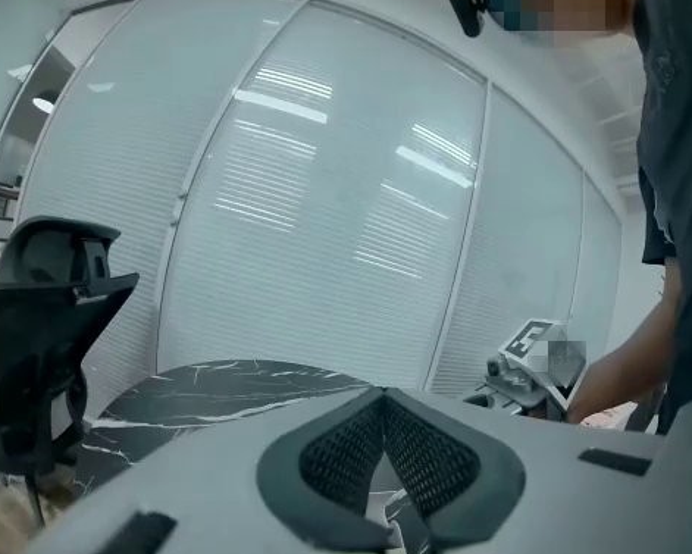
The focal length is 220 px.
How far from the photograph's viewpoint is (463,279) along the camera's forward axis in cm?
85.6

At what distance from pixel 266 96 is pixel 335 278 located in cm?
74.2

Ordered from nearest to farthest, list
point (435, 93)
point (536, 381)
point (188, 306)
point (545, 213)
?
point (536, 381) → point (188, 306) → point (435, 93) → point (545, 213)

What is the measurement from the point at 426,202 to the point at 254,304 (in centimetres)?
74.0

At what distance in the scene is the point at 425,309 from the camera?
2.732 ft

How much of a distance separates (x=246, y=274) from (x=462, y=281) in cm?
83.2

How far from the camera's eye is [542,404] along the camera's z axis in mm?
134

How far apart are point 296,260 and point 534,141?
4.899 ft

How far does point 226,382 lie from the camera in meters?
0.513

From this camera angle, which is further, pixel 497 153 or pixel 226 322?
pixel 497 153

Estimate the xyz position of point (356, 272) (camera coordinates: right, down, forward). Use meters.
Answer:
(0.036, -0.016, 0.781)

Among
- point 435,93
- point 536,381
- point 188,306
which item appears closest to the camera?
point 536,381

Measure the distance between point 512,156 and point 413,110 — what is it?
0.600 metres

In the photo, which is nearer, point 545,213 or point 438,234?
point 438,234

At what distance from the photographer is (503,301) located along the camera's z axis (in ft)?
2.962

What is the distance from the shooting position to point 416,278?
0.821 meters

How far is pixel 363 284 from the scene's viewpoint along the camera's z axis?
0.787 metres

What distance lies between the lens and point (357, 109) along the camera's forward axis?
2.489 ft

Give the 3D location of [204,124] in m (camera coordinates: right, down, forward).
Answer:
(-0.523, -0.542, 0.660)

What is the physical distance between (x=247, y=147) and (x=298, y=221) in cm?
32.7

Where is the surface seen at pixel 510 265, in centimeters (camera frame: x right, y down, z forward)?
(79.8, -6.1, 90.3)

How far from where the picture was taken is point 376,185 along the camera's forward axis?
0.782m

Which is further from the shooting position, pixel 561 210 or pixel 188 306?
pixel 561 210
